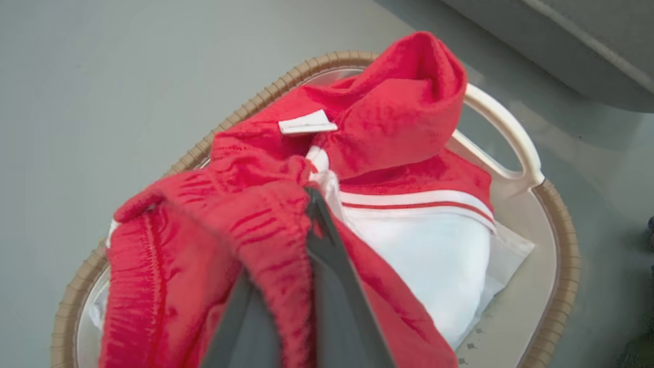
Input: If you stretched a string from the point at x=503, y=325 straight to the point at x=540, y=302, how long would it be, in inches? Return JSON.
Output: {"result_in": 1.3}
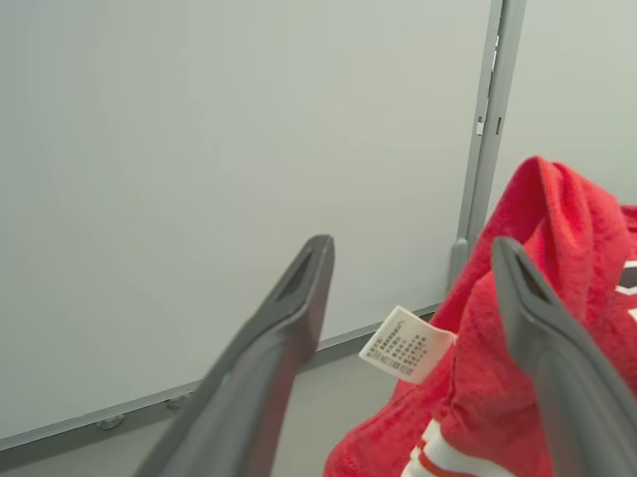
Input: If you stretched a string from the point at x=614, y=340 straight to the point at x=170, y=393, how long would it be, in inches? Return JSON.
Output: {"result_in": 27.5}
